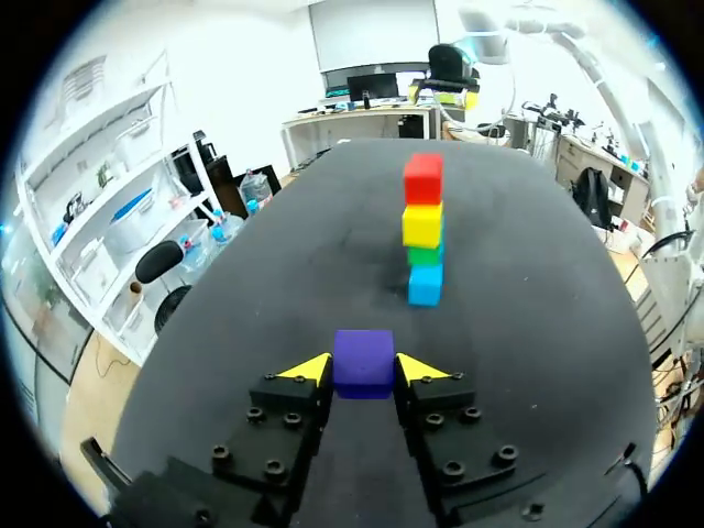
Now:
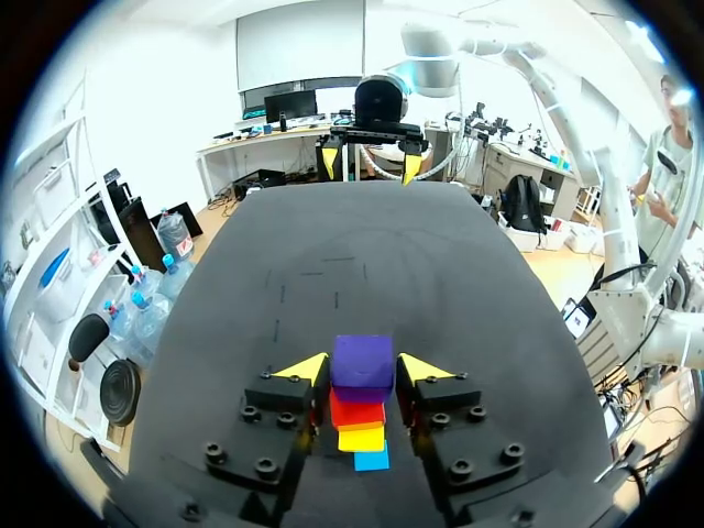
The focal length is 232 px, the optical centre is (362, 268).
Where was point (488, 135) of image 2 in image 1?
[561, 126]
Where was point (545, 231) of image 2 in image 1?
[612, 229]
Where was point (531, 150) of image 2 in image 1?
[604, 148]
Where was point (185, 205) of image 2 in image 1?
[269, 167]
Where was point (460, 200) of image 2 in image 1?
[524, 160]
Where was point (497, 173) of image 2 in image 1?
[570, 164]
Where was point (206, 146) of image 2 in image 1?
[290, 119]
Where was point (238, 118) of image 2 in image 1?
[321, 96]
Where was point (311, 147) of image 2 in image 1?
[394, 127]
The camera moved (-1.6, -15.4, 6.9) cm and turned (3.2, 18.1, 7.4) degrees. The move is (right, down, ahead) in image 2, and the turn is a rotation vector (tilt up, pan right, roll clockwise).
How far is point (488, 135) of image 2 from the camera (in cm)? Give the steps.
In image 1: (561, 126)
Lens distortion: too large to triangulate
Depth by eye ≈ 163.2 cm
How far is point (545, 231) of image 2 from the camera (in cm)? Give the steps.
In image 1: (612, 229)
Lens distortion: too large to triangulate
Depth by eye ≈ 148.3 cm
